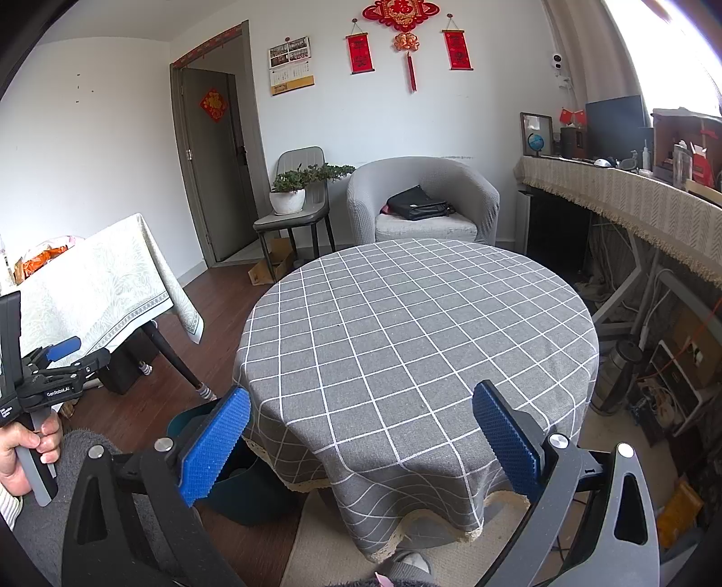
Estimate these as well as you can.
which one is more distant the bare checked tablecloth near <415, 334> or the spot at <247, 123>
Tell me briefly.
That would be the spot at <247, 123>.
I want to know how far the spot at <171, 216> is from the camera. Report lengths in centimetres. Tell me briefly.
It's 185.7 centimetres away.
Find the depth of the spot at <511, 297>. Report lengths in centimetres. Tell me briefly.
Approximately 33.6 centimetres.
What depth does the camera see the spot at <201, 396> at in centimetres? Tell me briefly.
87.9 centimetres or so.
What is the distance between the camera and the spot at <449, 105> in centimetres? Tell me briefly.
133.1 centimetres, roughly.
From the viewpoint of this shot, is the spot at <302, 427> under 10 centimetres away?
No.
